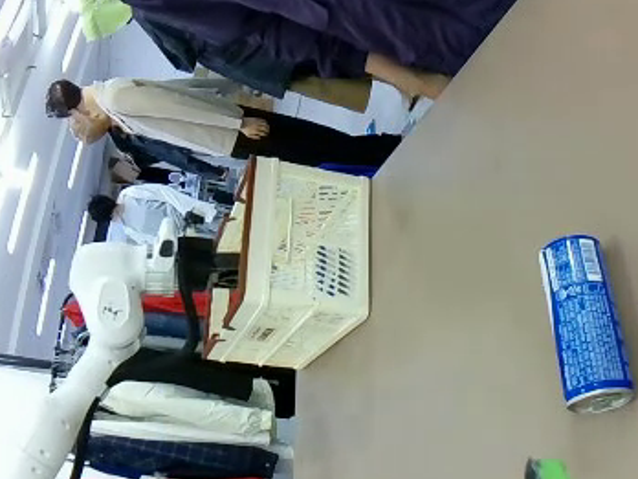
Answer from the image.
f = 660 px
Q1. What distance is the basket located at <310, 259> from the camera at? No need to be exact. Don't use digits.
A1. One hundred one centimetres.

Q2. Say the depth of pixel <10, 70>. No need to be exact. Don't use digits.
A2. Four hundred sixty-seven centimetres.

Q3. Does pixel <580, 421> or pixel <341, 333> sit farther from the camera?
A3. Pixel <341, 333>.

